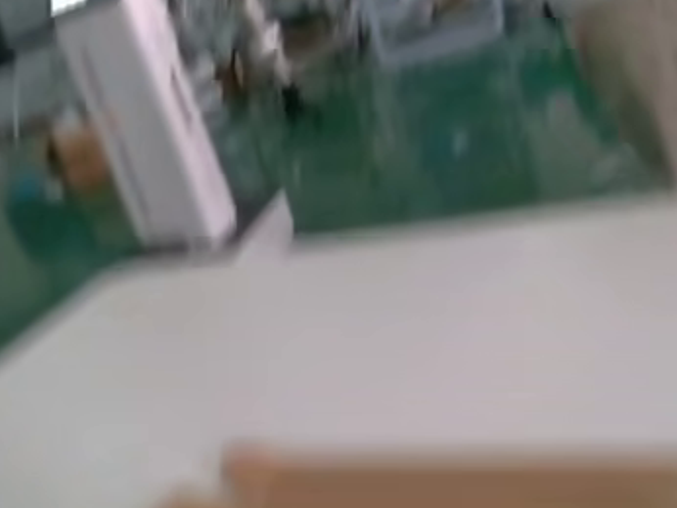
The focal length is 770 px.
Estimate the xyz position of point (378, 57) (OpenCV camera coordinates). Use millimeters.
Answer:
(296, -1497, 5921)

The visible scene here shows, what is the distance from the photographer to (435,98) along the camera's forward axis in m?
4.587

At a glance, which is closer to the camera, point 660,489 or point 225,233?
point 660,489

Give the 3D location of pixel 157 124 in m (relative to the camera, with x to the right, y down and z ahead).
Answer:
(-0.546, -0.391, 2.281)

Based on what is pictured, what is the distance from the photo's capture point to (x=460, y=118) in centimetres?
398.6

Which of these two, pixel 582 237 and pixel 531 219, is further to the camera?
pixel 531 219

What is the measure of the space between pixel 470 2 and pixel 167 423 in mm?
5475

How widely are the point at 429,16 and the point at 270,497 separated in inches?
221.28

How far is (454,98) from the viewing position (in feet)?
14.611

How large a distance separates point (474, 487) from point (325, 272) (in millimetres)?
373

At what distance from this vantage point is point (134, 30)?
2213 millimetres

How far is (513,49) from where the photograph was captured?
530.6cm

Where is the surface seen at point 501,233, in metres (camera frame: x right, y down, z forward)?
(0.151, -0.019, 0.731)

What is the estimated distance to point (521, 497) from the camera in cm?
41.0

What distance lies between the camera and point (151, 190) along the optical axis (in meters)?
2.357

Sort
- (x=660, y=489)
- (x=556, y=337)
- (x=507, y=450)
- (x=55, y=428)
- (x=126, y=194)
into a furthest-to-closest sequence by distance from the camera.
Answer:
(x=126, y=194), (x=55, y=428), (x=556, y=337), (x=507, y=450), (x=660, y=489)

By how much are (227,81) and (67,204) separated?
1.474 metres

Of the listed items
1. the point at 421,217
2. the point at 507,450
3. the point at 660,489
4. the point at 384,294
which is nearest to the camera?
the point at 660,489

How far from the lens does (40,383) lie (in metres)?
0.731

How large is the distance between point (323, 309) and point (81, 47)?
187.2cm

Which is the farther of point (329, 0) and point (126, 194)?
point (329, 0)

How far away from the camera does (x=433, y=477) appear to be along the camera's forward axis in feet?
1.464

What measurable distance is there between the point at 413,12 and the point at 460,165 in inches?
111.45
